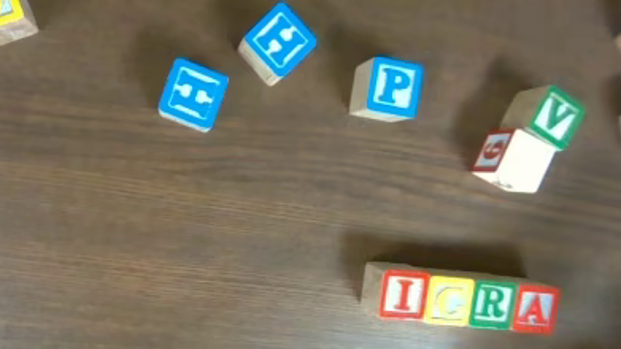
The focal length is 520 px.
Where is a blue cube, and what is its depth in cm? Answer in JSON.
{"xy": [196, 84], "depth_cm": 27.5}
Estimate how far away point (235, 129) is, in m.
0.31
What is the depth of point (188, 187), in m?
0.31
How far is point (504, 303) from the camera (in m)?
0.32
